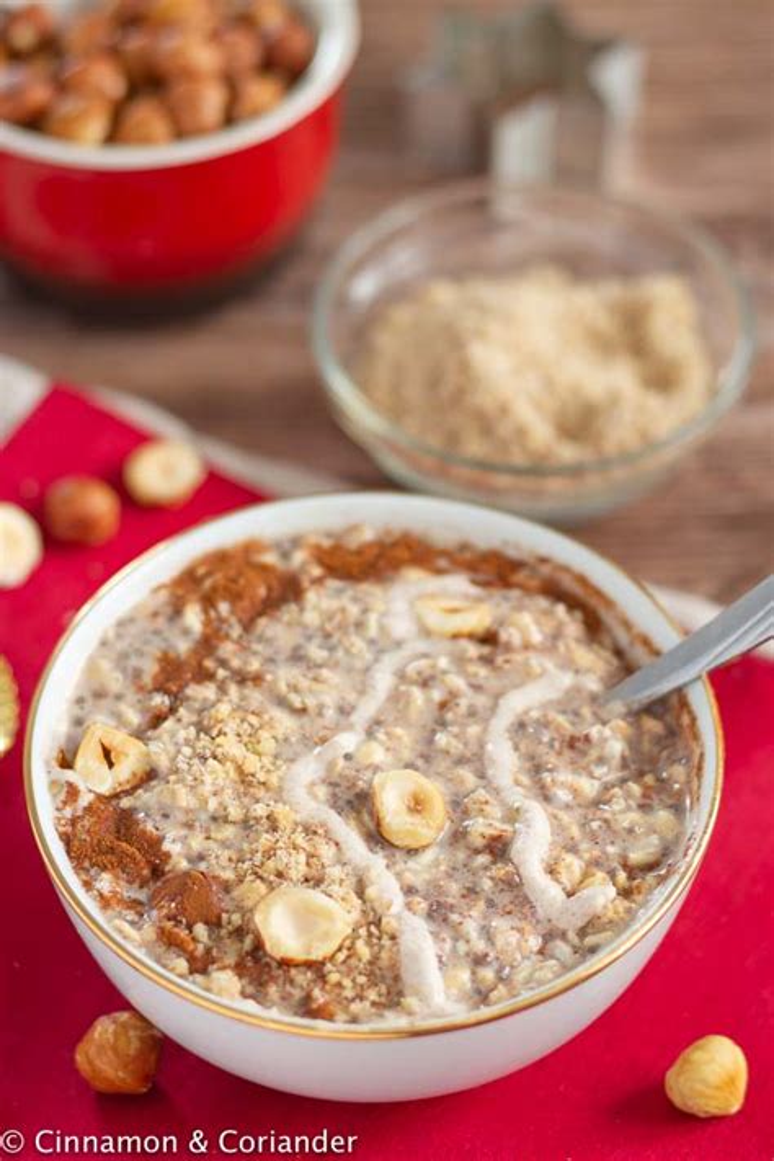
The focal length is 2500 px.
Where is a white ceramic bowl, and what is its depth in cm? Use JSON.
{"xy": [325, 1042], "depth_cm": 40.6}
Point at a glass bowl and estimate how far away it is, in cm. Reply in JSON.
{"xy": [502, 252], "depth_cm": 65.3}
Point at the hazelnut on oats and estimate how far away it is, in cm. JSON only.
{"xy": [301, 925], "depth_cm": 42.0}
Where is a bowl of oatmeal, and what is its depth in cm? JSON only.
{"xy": [369, 792], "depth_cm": 44.1}
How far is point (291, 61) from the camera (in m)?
0.627
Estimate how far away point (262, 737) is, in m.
0.449
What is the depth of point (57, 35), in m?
0.637
